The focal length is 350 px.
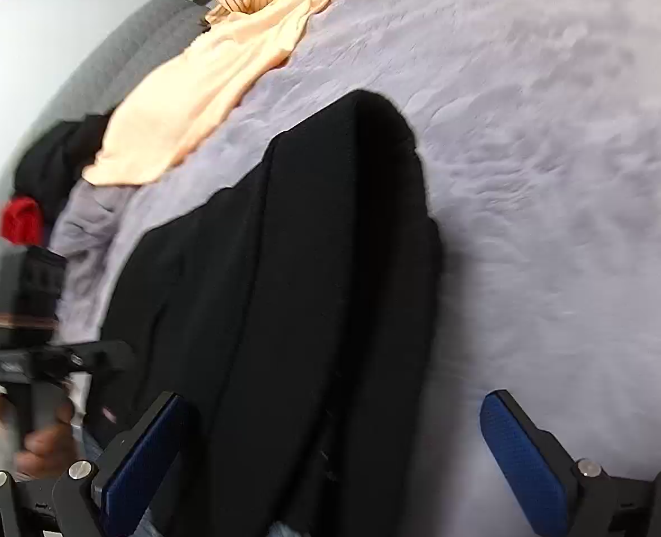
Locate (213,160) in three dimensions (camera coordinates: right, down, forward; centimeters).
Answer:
(-14.3, -13.4, 39.4)

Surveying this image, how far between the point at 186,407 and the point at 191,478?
0.024m

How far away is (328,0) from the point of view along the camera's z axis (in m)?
0.449

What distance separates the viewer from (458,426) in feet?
0.296

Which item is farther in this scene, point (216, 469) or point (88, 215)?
point (88, 215)

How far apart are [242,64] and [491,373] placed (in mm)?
597

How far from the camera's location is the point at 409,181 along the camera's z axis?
9.4cm

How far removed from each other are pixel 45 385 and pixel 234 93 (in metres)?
0.427

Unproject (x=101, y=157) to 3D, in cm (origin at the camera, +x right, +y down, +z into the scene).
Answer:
(-52.1, -26.5, 63.7)

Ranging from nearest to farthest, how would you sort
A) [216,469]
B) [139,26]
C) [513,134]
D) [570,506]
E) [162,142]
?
1. [570,506]
2. [216,469]
3. [513,134]
4. [162,142]
5. [139,26]

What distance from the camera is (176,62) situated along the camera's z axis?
64.0 centimetres

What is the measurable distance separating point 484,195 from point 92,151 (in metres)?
0.971

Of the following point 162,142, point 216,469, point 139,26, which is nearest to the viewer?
point 216,469

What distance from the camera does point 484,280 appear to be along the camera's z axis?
10.7 centimetres

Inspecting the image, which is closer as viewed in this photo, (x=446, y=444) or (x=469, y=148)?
(x=446, y=444)

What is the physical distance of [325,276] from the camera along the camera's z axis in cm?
8.7

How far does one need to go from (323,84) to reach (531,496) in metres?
0.317

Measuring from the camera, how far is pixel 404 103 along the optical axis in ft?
0.615

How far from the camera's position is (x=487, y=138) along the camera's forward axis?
0.133m

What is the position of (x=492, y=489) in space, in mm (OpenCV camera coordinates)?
(45, 60, 74)

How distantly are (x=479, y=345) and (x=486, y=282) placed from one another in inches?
0.85

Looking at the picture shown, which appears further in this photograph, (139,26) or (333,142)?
(139,26)

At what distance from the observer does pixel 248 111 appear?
1.274 feet
